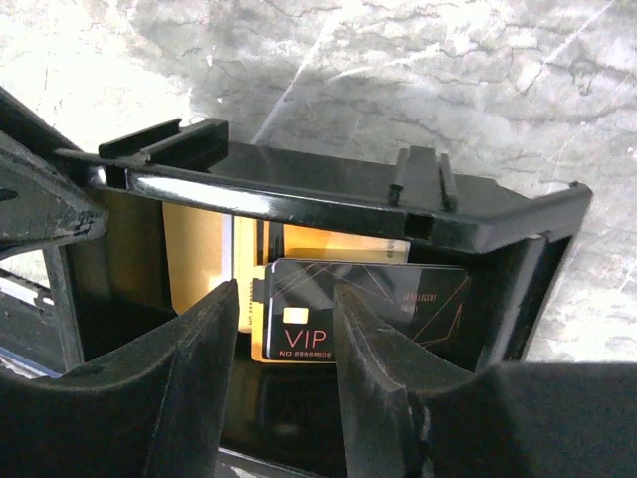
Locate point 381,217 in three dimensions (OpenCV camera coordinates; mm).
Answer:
(16, -6, 113)

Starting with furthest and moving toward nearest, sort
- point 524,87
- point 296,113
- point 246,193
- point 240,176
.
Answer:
1. point 296,113
2. point 524,87
3. point 240,176
4. point 246,193

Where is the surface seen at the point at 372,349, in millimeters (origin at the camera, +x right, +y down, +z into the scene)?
(11, 22, 87)

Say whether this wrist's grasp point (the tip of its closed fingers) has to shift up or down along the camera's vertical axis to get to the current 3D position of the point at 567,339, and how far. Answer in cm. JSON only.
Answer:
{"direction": "down", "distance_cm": 2.8}

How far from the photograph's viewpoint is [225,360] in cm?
12.3

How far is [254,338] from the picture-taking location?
0.647ft

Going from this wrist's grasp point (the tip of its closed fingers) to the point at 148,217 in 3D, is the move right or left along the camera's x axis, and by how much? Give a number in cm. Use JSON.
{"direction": "left", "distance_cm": 6.2}

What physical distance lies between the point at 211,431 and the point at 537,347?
165 mm

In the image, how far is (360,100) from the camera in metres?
0.18

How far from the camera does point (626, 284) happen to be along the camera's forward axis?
188 millimetres

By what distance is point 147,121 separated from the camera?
0.684 ft

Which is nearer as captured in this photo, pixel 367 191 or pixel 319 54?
pixel 367 191

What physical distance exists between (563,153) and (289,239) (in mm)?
115

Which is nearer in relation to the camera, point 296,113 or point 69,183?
point 69,183

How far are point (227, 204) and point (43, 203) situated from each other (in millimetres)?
58

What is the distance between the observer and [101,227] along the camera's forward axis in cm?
15.0

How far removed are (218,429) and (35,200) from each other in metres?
0.09

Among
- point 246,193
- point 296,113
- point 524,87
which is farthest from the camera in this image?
point 296,113

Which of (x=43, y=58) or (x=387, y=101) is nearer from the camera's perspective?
(x=387, y=101)

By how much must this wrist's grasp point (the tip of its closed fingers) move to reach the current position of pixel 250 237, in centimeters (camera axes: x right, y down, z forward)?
(-1.7, -1.9, 3.3)

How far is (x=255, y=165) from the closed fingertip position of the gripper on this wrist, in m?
0.05

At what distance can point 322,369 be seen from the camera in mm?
208

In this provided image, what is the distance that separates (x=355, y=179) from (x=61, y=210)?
0.314 ft

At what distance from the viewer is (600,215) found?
18.0cm

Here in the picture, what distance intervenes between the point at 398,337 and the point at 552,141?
124 mm

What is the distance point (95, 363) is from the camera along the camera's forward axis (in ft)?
0.25

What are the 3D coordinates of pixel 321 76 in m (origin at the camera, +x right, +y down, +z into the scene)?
(0.001, -0.069, 0.183)
